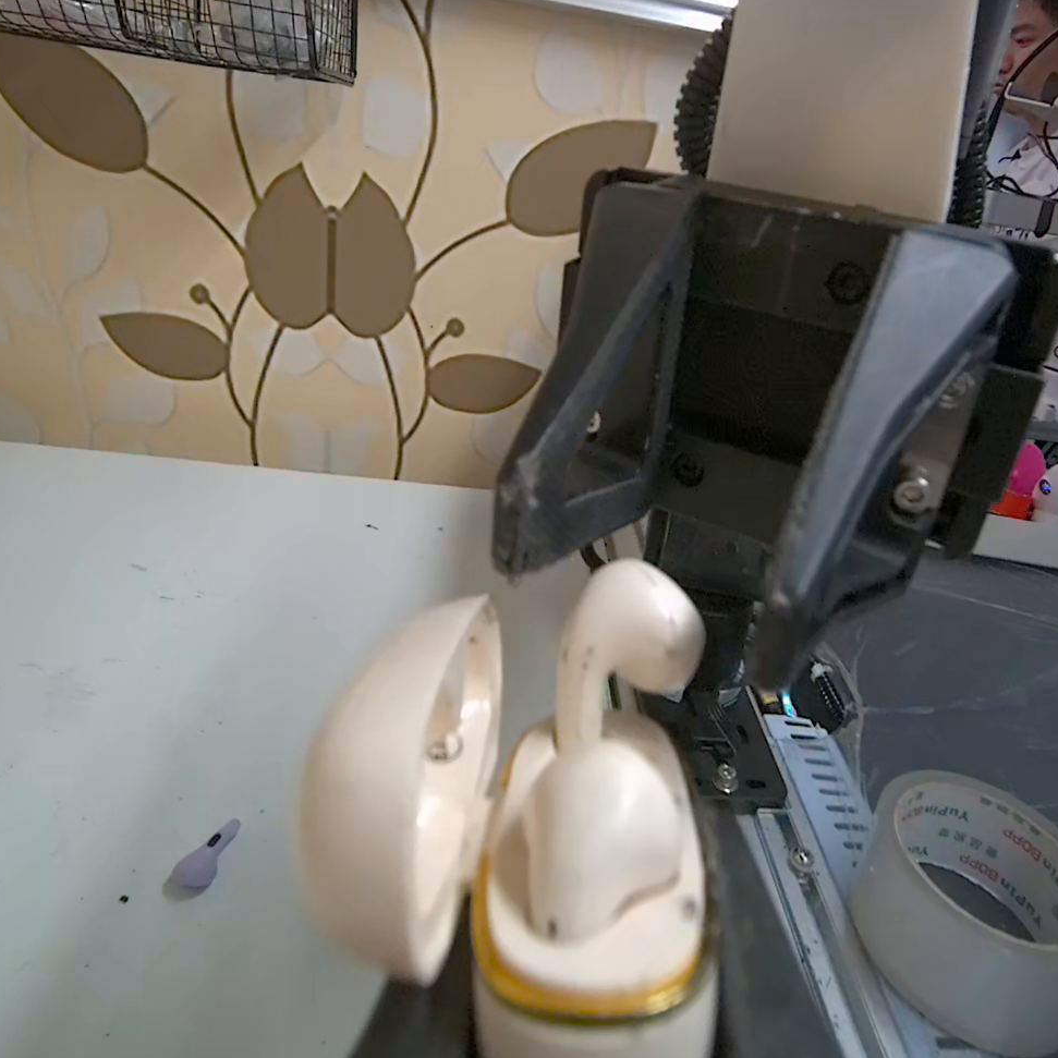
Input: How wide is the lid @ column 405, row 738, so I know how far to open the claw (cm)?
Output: 1.8 cm
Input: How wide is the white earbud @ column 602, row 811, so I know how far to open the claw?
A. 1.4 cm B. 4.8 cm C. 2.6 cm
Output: A
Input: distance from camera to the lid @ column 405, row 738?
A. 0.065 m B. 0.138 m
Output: A
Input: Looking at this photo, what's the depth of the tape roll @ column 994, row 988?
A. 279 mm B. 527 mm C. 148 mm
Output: A
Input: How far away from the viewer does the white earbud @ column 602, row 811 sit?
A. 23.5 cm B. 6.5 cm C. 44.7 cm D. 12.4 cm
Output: B
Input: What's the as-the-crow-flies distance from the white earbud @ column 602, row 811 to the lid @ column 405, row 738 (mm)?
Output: 18 mm
